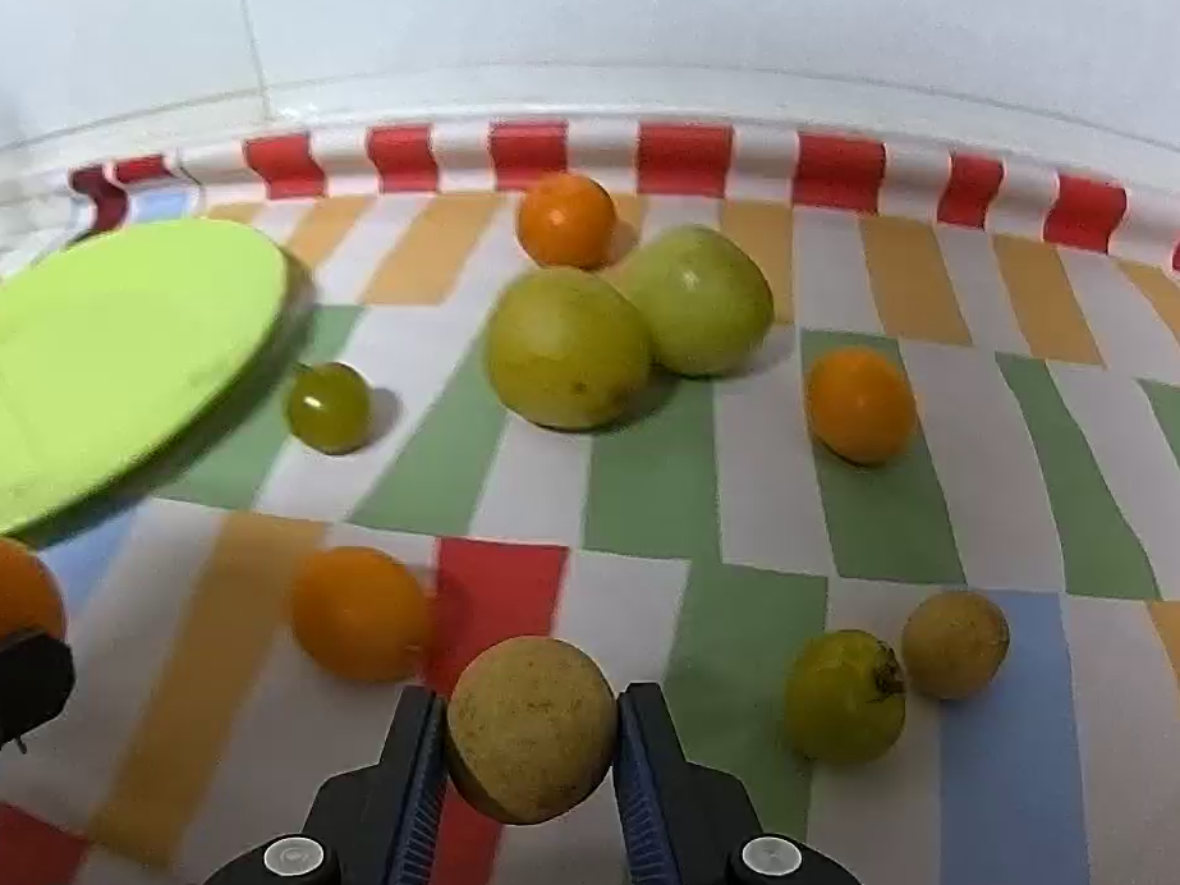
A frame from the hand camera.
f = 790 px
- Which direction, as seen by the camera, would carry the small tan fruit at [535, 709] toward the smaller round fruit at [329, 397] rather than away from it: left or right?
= left
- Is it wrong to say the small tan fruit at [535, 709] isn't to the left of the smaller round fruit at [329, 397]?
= no
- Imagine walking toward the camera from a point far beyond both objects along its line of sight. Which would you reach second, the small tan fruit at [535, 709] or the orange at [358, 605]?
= the small tan fruit
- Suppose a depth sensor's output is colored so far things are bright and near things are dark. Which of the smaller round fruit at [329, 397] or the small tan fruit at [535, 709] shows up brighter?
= the smaller round fruit
